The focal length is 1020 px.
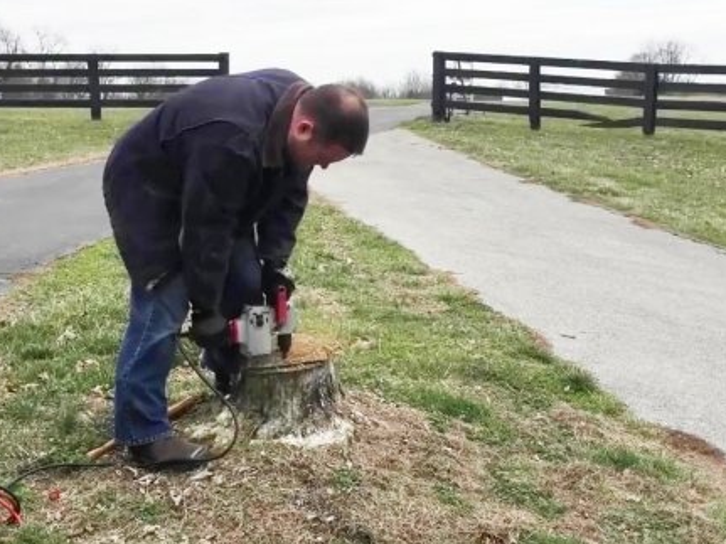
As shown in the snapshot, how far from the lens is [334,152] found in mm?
3050

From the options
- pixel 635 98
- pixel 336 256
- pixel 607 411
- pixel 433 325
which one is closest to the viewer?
pixel 607 411

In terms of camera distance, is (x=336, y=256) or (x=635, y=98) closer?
(x=336, y=256)

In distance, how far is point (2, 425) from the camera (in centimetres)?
399

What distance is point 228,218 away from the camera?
3103 mm

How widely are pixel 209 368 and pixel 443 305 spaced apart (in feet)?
8.89

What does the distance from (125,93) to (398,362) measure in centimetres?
1677

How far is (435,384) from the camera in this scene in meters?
4.76

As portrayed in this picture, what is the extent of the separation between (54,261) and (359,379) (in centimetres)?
350

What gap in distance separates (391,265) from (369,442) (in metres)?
3.80

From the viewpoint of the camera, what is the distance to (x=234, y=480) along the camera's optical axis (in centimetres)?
353

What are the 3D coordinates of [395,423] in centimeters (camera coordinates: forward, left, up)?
(418, -13, -61)

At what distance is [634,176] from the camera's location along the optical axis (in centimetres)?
1358

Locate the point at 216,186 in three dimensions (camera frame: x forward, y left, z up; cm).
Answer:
(303, 44, 26)

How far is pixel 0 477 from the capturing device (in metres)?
3.56

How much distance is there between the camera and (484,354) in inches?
213

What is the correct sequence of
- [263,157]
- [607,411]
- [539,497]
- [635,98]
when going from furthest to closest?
1. [635,98]
2. [607,411]
3. [539,497]
4. [263,157]

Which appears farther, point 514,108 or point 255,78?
point 514,108

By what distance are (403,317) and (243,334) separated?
2565 millimetres

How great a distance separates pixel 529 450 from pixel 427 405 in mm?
498

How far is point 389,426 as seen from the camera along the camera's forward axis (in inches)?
162

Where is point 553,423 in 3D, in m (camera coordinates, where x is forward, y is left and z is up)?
(4.56, -0.83, -0.66)

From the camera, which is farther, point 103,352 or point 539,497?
point 103,352
